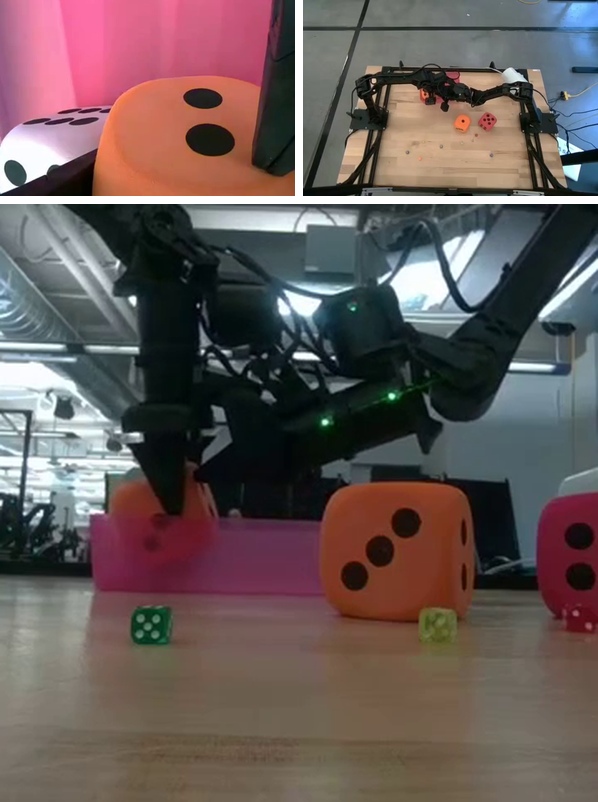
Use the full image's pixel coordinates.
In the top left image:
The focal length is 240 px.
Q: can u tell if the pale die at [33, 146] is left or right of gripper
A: Left.
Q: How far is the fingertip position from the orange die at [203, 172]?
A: 3.8 centimetres.
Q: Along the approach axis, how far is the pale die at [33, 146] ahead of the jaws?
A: 2.0 centimetres.
